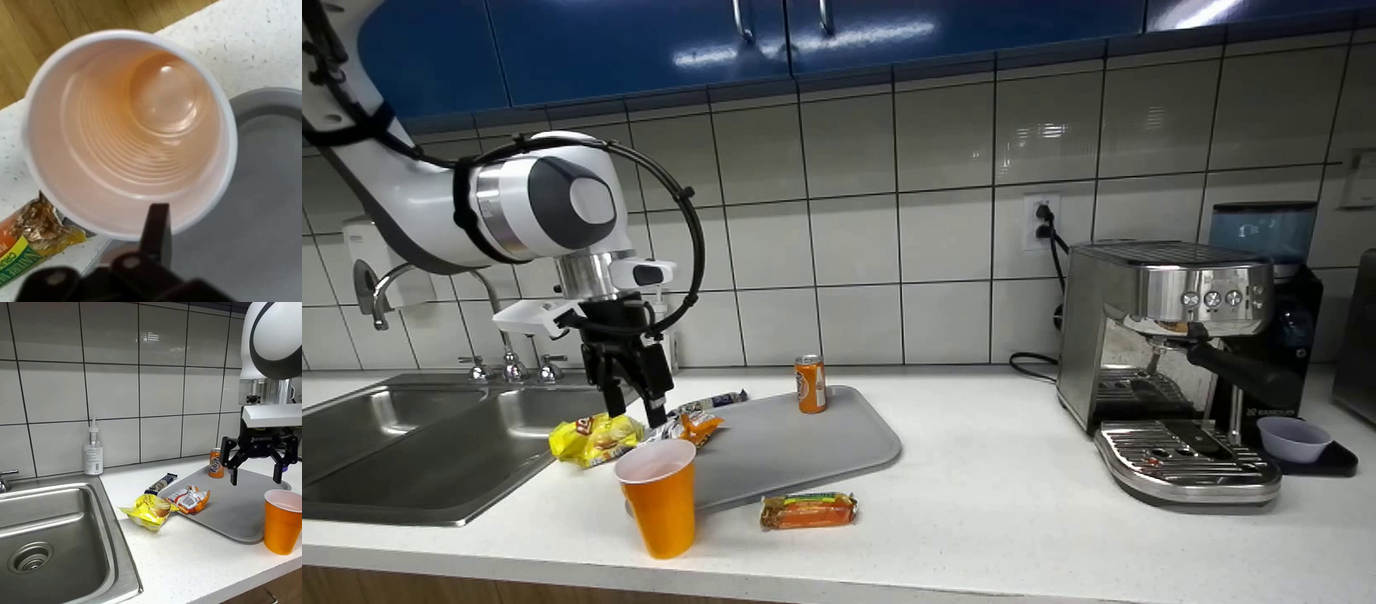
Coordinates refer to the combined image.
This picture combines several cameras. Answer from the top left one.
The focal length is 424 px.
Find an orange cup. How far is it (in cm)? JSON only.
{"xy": [108, 140], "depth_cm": 24.3}
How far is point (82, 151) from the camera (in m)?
0.215
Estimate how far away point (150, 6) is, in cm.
110.5
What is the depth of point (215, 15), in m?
0.272
